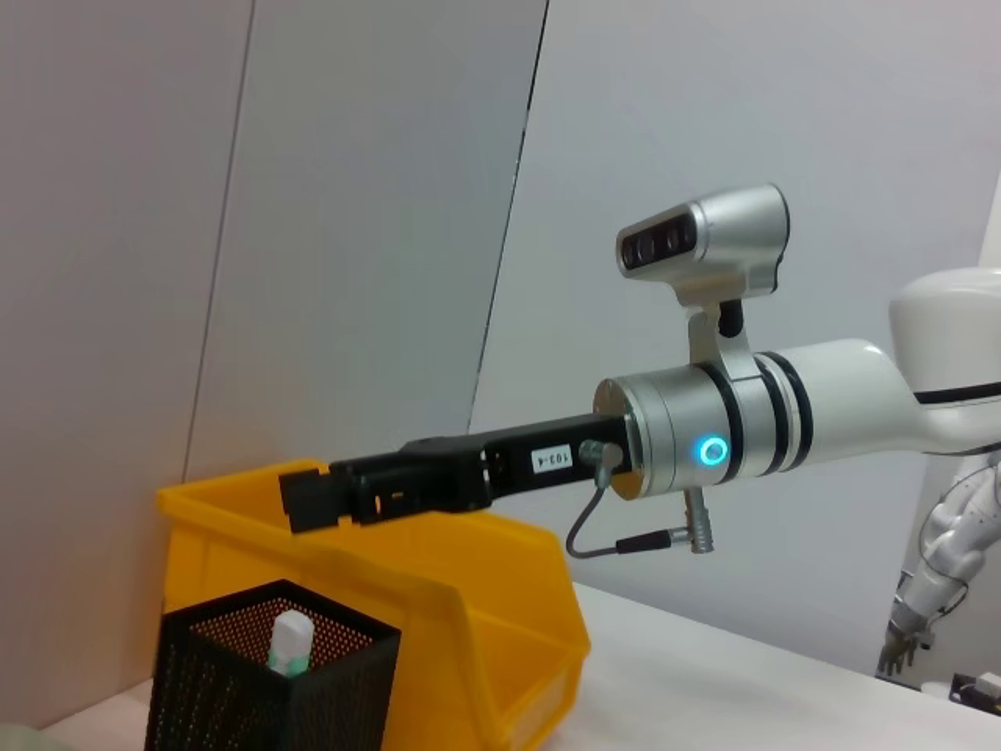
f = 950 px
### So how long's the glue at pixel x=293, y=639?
Approximately 2.6 cm.

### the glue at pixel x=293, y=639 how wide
I'd estimate 1.6 cm.

